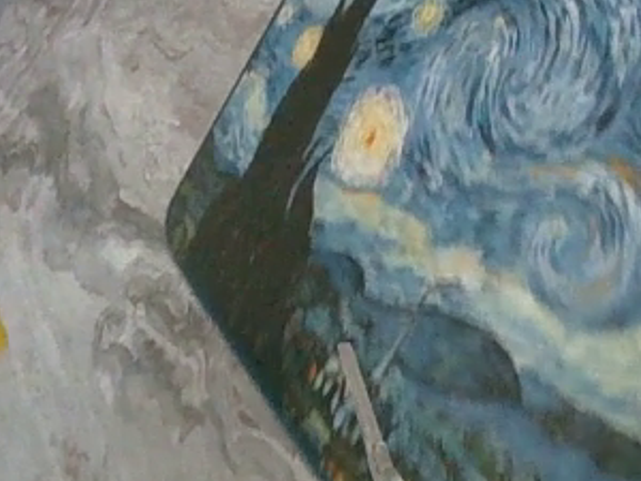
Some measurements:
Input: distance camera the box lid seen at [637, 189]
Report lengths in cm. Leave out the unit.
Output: 13
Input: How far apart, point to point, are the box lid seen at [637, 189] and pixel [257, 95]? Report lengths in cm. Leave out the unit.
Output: 12
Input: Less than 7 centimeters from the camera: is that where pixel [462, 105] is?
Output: No
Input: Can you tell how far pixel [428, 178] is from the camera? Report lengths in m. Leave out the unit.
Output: 0.17
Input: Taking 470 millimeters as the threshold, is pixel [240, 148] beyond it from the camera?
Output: No
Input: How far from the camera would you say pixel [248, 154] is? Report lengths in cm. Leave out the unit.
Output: 22
